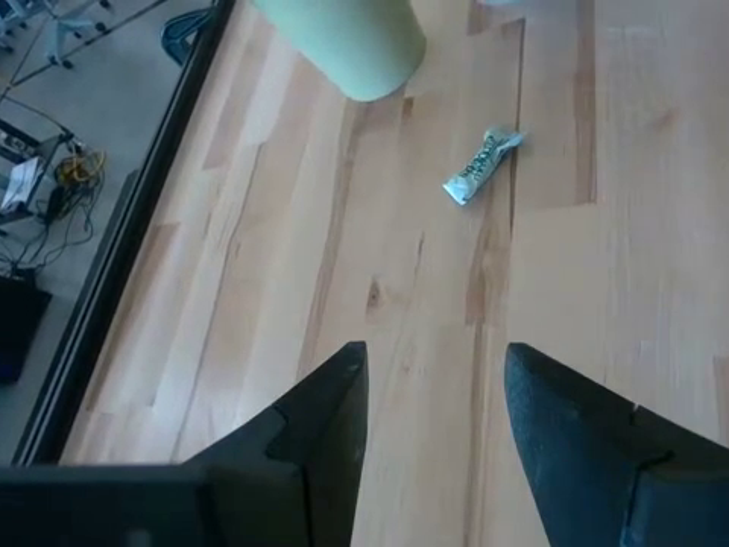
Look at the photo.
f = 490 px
sensor-to-surface at column 609, row 198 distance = 24.0 cm.
greater camera distance (the surface at column 23, row 177, the surface at column 337, row 366) = The surface at column 23, row 177.
the surface at column 705, row 40-the surface at column 728, row 274 closer to camera = The surface at column 728, row 274.
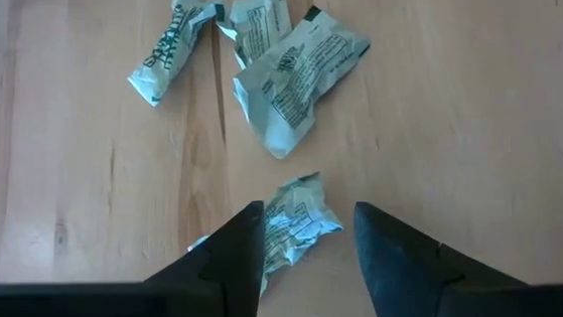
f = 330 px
sensor-to-surface at column 334, row 208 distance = 11.6 cm.
greater camera distance (the surface at column 239, row 150, the surface at column 104, row 10) = The surface at column 104, row 10.
the surface at column 284, row 231-the surface at column 110, row 218 closer to camera = The surface at column 284, row 231.
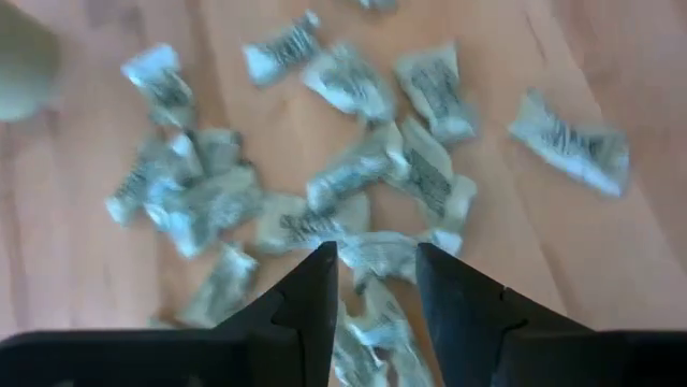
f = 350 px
sensor-to-surface at column 465, row 84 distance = 17.1 cm.
greater camera distance (the surface at column 487, row 36, the surface at column 150, row 57) = The surface at column 150, row 57.
the surface at column 176, row 128-the surface at column 626, row 117 closer to camera = The surface at column 626, row 117.
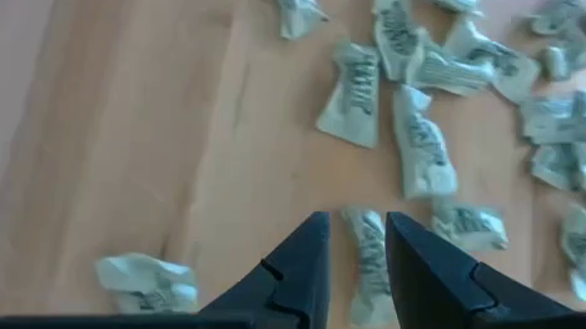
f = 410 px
sensor-to-surface at column 344, row 317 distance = 18.3 cm.
greater camera distance (the surface at column 407, row 307, the surface at column 170, row 299) = The surface at column 170, row 299.
the surface at column 425, row 273-the surface at column 338, row 129 closer to camera = The surface at column 425, row 273.
